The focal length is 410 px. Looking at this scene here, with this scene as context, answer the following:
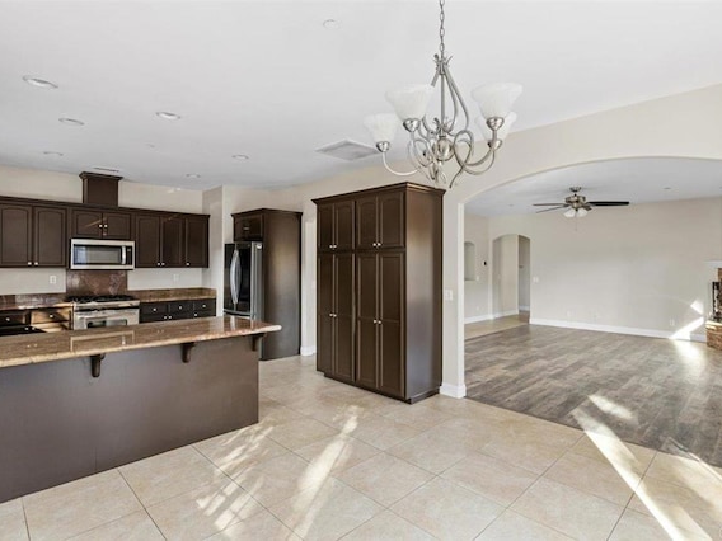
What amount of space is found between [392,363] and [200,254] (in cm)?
415

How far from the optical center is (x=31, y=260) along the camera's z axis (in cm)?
542

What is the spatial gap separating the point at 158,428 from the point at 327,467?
1366 mm

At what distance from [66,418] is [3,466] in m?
0.38

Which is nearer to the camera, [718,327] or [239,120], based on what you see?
[239,120]

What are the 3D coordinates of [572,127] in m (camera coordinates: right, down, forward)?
(1.87, -1.26, 3.55)

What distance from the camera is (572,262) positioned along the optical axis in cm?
912

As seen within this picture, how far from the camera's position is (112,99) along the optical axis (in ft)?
10.9

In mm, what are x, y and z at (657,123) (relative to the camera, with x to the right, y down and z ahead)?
(2302, -1138, 3097)

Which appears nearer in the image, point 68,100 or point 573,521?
point 573,521

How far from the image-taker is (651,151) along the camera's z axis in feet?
10.2

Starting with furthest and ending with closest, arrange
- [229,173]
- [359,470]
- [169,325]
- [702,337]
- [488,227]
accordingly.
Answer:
[488,227], [702,337], [229,173], [169,325], [359,470]

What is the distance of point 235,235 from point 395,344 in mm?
3576

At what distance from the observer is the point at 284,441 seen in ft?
11.1

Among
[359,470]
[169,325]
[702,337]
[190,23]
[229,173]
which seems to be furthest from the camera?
[702,337]

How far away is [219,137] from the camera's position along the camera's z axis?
4.27 metres

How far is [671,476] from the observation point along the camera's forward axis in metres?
2.76

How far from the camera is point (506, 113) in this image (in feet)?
6.33

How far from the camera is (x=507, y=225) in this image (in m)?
10.3

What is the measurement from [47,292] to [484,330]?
7.75 metres

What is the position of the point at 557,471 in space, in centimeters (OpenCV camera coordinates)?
(138, 142, 284)

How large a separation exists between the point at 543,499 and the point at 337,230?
11.1 ft

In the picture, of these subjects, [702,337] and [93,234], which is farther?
[702,337]
